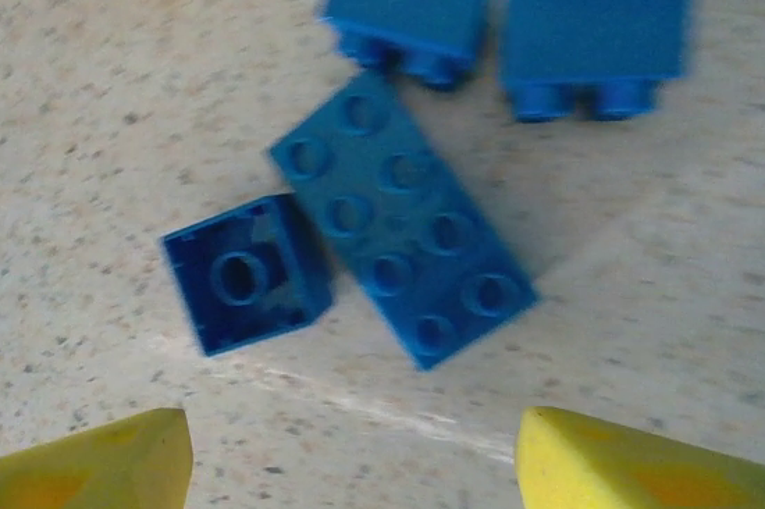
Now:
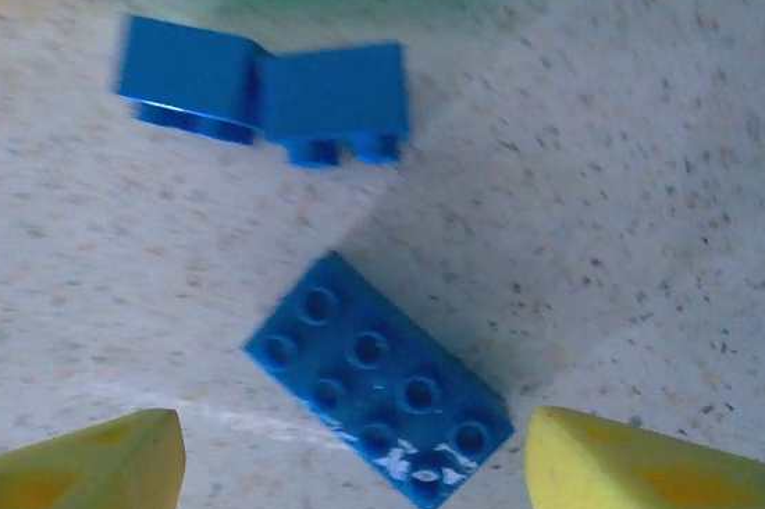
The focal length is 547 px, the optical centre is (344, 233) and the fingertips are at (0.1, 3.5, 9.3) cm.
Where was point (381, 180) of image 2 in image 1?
[600, 141]
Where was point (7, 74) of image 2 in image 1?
[164, 2]
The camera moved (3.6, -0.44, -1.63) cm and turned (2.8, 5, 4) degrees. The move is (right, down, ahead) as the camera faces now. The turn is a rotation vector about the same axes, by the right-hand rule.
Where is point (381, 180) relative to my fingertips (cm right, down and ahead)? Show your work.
Same point in image 1: (600, 141)
Lens distortion: small
Without the rotation = (600, 141) rotated by (-2.8, -5, -4) degrees = (537, 156)
Parallax in x = 537 - 381 = 156 px
Pixels from centre = 537 - 344 = 193 px
Depth = (focal length · move right - pixels from centre · move ahead) / parallax = (547 · 3.6 - 193 · (-1.63)) / 156 = (1969.2 - (-314.59)) / 156 = 2283.79 / 156 = 14.6 cm
Right of the camera = (x - centre x) · depth / focal length = (381 - 344) · 14.6 / 547 = 1.0 cm
Down from the camera = (y - centre y) · depth / focal length = (180 - 233) · 14.6 / 547 = -1.4 cm
Offset = (right, down, depth) - fingertips = (1.0, -1.4, 14.6) - (0.1, 3.5, 9.3) = (0.9, -4.9, 5.3) cm
Between the fingers? no
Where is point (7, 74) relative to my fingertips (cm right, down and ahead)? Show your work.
Same point in image 1: (164, 2)
Lens distortion: small
Without the rotation = (164, 2) rotated by (-2.8, -5, -4) degrees = (98, 40)
Parallax in x = 98 - 7 = 91 px
Pixels from centre = 98 - 344 = -246 px
Depth = (focal length · move right - pixels from centre · move ahead) / parallax = (547 · 3.6 - (-246) · (-1.63)) / 91 = (1969.2 - 400.98) / 91 = 1568.22 / 91 = 17.2 cm
Right of the camera ≈ -10.7 cm
Down from the camera ≈ -5.1 cm
Offset = (right, down, depth) - fingertips = (-10.7, -5.1, 17.2) - (0.1, 3.5, 9.3) = (-10.8, -8.6, 7.9) cm
Between the fingers? no
